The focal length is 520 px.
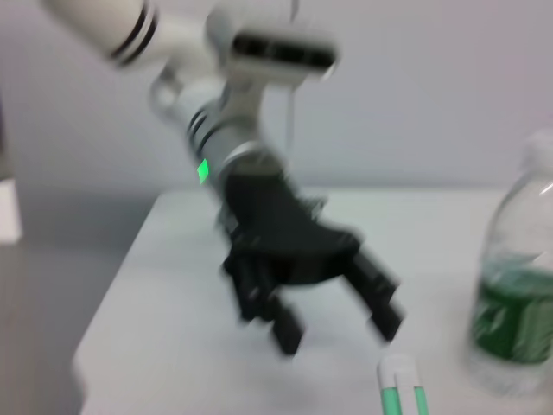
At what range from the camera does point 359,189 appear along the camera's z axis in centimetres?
79.7

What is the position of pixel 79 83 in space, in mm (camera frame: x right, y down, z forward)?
(-287, -177, 745)

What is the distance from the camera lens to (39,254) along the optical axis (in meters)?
0.845

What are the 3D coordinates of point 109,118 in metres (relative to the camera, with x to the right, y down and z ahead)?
(-0.250, -0.131, 0.763)

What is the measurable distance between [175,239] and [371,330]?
267 mm

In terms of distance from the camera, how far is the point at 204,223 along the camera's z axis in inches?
25.97

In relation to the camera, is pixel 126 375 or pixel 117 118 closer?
pixel 126 375

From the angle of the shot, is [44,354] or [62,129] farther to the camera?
[44,354]

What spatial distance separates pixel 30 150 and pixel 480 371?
68.8 centimetres

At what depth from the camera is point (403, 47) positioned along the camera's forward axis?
0.727m

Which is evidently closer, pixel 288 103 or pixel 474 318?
pixel 474 318

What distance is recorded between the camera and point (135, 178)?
79.4 cm

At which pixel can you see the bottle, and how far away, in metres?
[514,321], 0.351 metres

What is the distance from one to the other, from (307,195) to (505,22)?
1.165 ft

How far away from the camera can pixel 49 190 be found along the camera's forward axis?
809 millimetres

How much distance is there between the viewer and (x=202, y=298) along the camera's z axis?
0.490 metres

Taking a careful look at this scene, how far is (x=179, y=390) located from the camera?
14.57 inches

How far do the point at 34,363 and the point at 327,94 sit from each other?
67.1 centimetres
